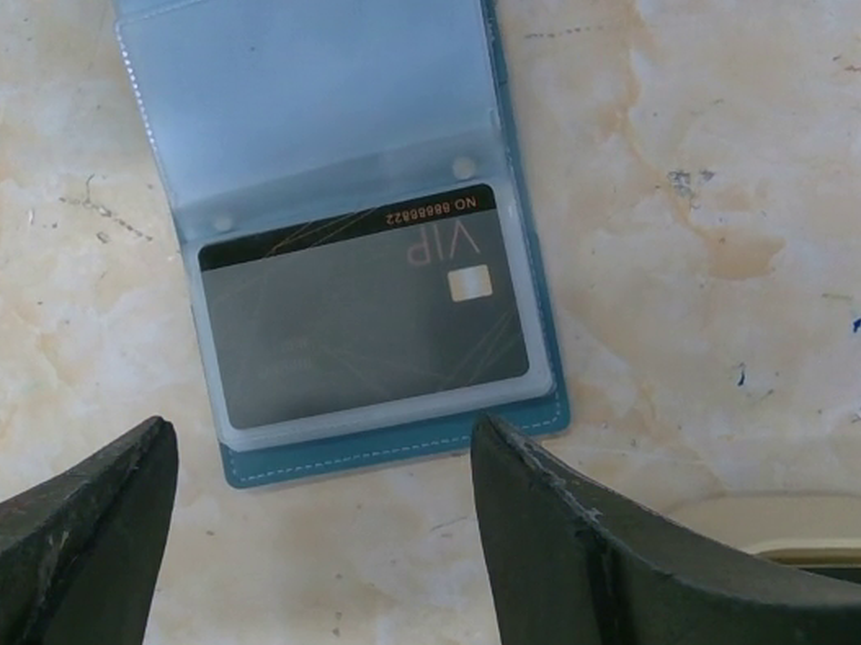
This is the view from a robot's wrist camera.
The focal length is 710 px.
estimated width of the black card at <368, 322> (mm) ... 54
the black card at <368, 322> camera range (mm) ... 196
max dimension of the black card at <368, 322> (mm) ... 85
